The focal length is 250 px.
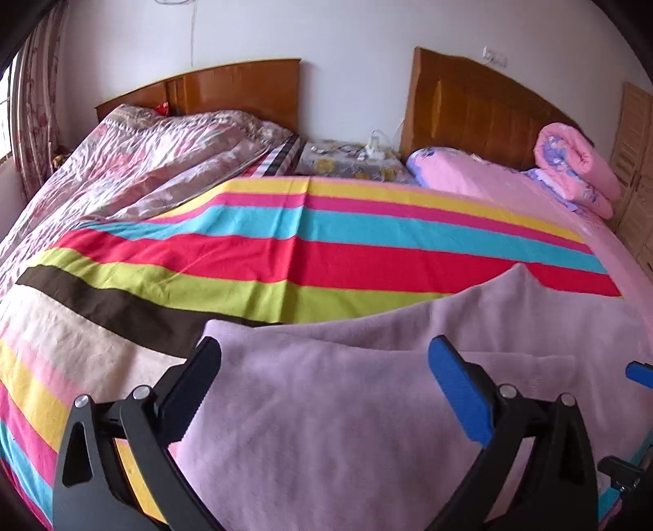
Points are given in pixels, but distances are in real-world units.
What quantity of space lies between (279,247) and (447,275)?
0.598ft

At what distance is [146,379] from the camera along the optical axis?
143 mm

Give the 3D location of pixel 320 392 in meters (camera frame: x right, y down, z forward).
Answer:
(-0.003, 0.073, 0.137)

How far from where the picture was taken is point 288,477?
99mm

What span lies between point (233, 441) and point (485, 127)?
63.53 inches

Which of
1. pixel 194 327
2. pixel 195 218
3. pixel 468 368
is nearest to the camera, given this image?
pixel 468 368

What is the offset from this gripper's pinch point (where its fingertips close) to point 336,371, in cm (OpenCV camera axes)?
(0.7, 2.8, 1.5)

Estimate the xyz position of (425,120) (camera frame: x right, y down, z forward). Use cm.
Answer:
(53.6, -79.9, 111.3)

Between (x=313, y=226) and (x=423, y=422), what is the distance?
9.15 inches

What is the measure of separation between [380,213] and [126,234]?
1.217ft

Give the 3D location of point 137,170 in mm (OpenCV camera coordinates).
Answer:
(-838, -438, 827)

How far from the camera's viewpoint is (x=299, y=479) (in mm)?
98

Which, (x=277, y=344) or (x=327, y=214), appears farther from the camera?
(x=327, y=214)

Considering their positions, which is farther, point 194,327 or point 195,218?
point 195,218

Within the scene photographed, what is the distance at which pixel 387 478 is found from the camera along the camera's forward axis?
0.319 ft

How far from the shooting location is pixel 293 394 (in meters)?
0.134

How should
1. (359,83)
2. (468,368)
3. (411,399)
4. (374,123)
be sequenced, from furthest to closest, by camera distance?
1. (374,123)
2. (359,83)
3. (411,399)
4. (468,368)

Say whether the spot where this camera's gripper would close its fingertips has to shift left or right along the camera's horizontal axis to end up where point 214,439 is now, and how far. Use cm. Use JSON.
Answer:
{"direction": "left", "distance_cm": 6.3}

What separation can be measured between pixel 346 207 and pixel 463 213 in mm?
195

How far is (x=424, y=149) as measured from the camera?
3.642 feet

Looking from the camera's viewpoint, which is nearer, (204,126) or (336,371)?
(336,371)

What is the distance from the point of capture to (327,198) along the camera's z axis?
0.345 meters

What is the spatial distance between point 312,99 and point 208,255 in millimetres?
1306

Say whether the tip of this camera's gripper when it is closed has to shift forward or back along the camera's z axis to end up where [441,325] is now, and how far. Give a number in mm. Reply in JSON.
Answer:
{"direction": "forward", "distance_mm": 49}

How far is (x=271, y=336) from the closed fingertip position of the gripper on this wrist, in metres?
0.046

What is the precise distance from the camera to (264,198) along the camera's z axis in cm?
33.6

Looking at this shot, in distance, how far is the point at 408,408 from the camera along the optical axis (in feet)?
0.428
